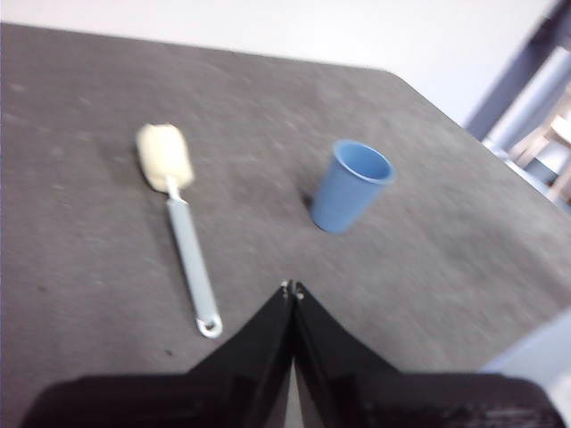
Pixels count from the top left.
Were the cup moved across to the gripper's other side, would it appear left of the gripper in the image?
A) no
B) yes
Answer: B
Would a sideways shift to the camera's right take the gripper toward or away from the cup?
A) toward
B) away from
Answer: A
